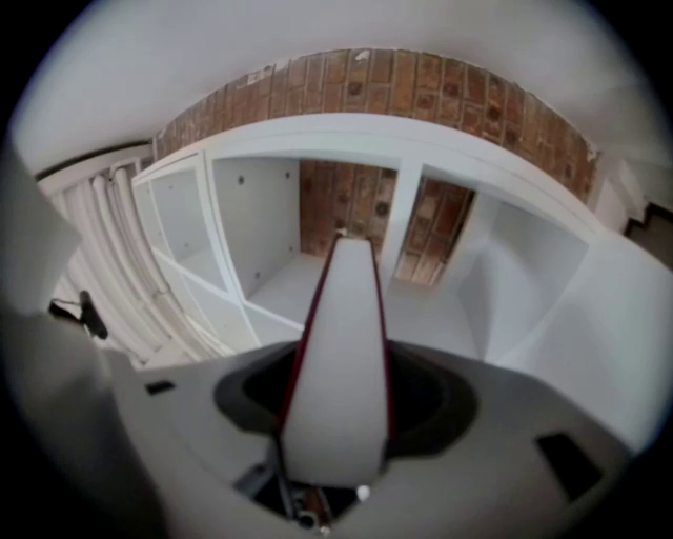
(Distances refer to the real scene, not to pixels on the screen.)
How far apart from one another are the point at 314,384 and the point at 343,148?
163mm

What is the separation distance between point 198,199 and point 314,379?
577mm

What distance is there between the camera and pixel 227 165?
0.164 m

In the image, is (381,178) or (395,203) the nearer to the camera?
(395,203)

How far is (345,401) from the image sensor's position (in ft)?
0.233

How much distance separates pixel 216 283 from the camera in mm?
306

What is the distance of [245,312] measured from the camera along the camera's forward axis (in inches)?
12.18

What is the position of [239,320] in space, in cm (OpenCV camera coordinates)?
(-48.5, 24.7, 66.9)

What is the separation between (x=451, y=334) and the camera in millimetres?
257

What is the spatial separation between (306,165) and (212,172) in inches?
11.91

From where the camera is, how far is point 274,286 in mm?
321

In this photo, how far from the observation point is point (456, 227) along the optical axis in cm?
35.2

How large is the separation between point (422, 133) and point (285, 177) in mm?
283

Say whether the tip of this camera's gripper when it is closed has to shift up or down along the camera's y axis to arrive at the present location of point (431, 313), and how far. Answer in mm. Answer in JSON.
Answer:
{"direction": "down", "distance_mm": 41}

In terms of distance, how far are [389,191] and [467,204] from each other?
0.667 feet

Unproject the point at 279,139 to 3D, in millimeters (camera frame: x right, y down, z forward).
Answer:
(-54, -116, 112)

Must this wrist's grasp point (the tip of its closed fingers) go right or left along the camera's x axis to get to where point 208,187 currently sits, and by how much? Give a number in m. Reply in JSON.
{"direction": "left", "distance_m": 0.170}

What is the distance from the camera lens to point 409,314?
29.7 centimetres

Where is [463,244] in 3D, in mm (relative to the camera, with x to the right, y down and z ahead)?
(278, -55, 298)

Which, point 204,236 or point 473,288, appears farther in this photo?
point 204,236

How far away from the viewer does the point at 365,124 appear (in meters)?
0.091

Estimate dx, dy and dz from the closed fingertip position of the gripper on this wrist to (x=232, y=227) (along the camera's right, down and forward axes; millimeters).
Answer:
(-157, -117, 105)

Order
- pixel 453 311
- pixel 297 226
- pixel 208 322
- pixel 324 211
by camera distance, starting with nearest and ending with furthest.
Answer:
pixel 453 311 → pixel 297 226 → pixel 324 211 → pixel 208 322

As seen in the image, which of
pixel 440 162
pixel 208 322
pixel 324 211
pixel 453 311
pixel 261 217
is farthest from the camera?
pixel 208 322

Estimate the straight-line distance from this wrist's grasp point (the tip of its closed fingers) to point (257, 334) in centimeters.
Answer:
35.0

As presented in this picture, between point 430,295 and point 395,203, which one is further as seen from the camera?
point 430,295

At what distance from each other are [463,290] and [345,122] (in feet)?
1.383
